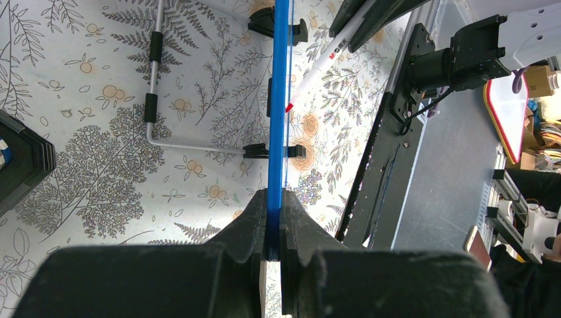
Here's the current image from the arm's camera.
<question>Depth of pixel (90, 50) from the viewer, in inches?</question>
<answer>approx. 9.3 inches</answer>
<question>how far away is pixel (50, 24) from the camera in this shot
Answer in inches.</question>
<answer>approx. 8.7 inches</answer>
<question>Q: distance between pixel (50, 24) and pixel (426, 128), in inches?</question>
<answer>approx. 22.6 inches</answer>
<question>Work out how far pixel (143, 132) is from the camera's viewpoint. Answer in inches.</question>
<answer>approx. 10.2 inches</answer>
<question>Pixel (183, 177) and pixel (426, 128): which one is nearer to the camera?</question>
<answer>pixel (183, 177)</answer>
<question>How far off is pixel (169, 65) from whoever took this picture, in inches?</question>
<answer>approx. 10.7 inches</answer>
<question>Length of the straight line joining pixel (219, 204) and pixel (90, 50), in inches?</question>
<answer>approx. 7.1 inches</answer>
<question>Camera distance of pixel (219, 204), in inches?</question>
<answer>approx. 12.0 inches</answer>
